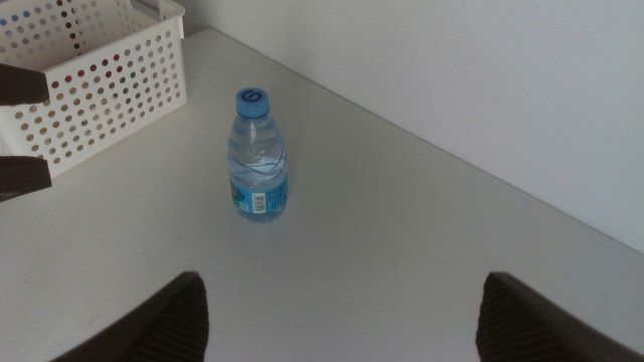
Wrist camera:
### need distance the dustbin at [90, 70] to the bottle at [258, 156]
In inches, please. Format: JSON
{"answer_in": 8.8}

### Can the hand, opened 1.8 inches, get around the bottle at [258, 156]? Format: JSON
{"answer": false}

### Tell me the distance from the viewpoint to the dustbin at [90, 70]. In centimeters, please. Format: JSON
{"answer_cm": 51.3}

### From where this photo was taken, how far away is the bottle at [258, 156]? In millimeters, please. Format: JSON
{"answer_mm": 463}

